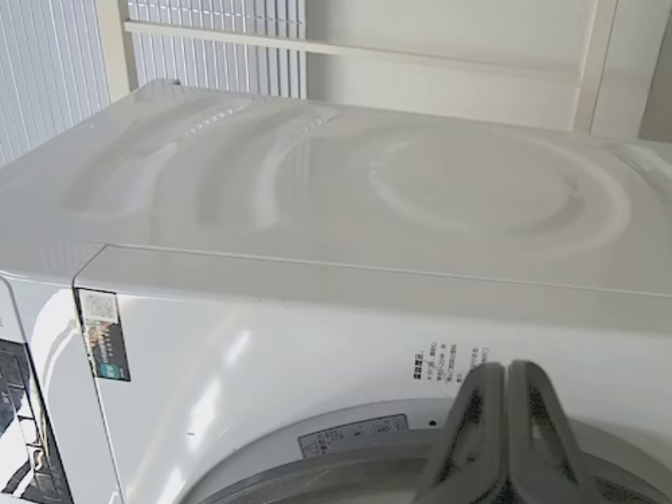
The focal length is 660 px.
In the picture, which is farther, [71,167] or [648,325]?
[71,167]

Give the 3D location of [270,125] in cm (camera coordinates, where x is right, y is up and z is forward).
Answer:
(-6.0, 12.2, 68.0)

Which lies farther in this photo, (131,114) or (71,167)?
(131,114)

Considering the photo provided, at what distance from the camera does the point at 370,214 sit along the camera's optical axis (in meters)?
0.52

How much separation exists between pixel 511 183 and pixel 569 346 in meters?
0.22

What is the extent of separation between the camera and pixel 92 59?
4.410 feet

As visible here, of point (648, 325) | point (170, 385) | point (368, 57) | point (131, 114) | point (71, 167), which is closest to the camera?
point (648, 325)

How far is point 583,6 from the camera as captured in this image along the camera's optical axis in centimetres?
110.7

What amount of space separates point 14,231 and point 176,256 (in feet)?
0.35

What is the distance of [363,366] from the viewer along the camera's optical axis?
430 millimetres

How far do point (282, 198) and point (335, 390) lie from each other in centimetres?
16.7

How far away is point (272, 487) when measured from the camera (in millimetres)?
427

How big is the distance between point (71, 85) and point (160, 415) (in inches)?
41.54

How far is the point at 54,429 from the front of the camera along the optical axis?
0.50 m

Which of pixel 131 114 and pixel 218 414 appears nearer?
pixel 218 414

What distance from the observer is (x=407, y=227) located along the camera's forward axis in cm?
49.5

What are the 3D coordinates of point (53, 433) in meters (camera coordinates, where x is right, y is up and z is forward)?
(-0.189, -0.125, 0.499)

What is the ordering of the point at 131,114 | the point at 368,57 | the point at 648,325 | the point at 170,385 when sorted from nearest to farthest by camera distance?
1. the point at 648,325
2. the point at 170,385
3. the point at 131,114
4. the point at 368,57

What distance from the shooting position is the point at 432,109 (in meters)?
1.24

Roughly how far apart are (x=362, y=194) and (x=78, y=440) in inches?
10.55

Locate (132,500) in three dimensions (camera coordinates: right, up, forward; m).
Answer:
(-0.144, -0.182, 0.517)

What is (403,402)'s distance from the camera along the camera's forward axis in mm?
439

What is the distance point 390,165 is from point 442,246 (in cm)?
15.2
